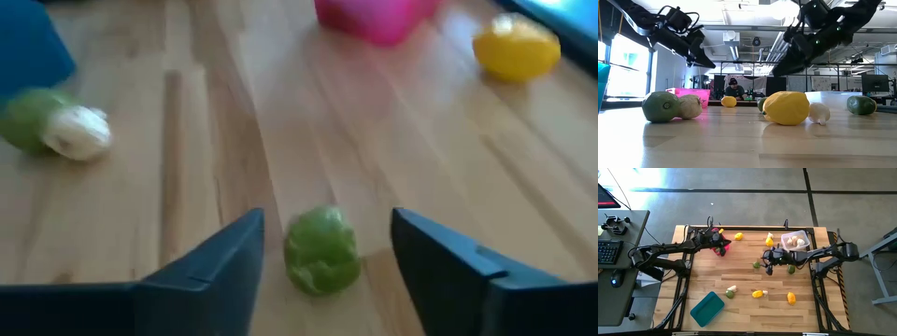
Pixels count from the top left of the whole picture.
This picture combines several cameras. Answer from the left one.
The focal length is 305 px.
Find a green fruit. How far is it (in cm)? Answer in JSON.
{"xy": [320, 251], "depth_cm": 16.3}
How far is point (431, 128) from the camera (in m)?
0.263
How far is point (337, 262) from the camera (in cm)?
16.2
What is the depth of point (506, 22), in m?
0.274
